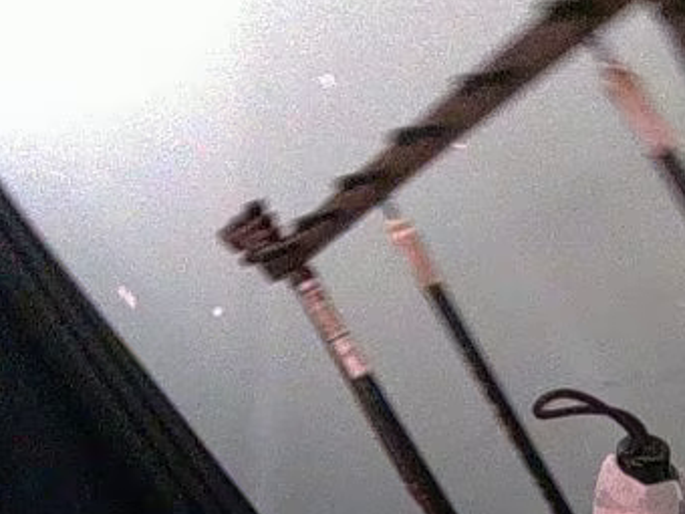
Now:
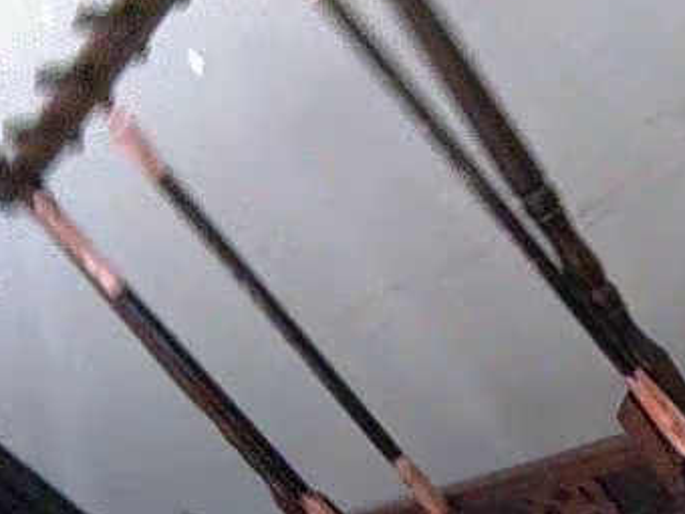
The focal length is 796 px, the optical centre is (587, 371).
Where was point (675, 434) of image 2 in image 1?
out of view
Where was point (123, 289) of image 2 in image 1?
[366, 375]
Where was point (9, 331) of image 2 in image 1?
[233, 351]
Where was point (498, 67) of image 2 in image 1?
out of view
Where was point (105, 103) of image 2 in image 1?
[388, 206]
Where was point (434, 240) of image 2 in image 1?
[662, 345]
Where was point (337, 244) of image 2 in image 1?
[559, 331]
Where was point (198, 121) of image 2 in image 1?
[445, 195]
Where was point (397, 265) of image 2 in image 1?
[618, 361]
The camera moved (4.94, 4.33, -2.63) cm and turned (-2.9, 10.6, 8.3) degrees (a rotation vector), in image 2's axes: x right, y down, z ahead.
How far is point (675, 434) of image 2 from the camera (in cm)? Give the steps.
In image 1: out of view, so can't triangulate
Depth by eye ≈ 28.2 cm
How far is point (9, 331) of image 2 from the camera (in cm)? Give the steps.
In image 1: (233, 351)
Lens distortion: too large to triangulate
Depth by eye ≈ 77.3 cm
